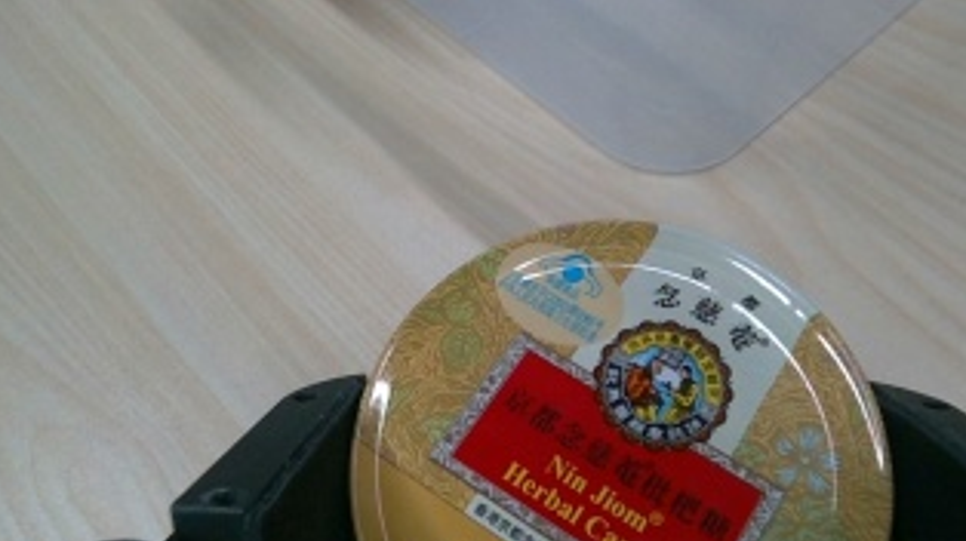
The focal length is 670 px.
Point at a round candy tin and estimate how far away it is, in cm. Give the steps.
Position in the image: (619, 465)
Endpoints: (355, 476), (887, 476)
Span in pixels = 887 - 355 = 532 px
Real span ≈ 6.3 cm
Depth = focal length * real span / span in pixels = 670 * 6.3 / 532 = 7.9 cm
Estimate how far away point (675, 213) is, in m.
0.192
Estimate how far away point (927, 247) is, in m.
0.187
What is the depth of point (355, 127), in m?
0.205
